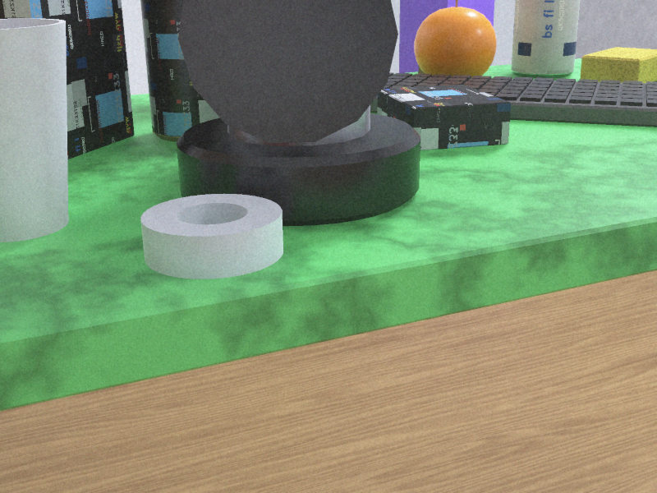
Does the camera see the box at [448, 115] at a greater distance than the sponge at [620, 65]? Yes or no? no
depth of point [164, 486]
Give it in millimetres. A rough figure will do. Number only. 1591
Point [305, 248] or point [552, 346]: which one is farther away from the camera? point [552, 346]
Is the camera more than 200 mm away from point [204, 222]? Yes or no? yes
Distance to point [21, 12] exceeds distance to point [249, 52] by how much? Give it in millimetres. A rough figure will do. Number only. 114
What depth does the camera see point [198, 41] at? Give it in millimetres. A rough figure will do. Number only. 381
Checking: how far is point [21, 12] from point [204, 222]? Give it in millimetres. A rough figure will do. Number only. 220
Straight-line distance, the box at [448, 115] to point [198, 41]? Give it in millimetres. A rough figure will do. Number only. 219
